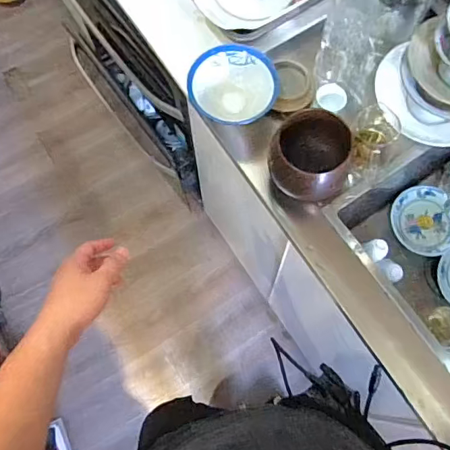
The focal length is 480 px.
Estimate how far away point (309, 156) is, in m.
0.719
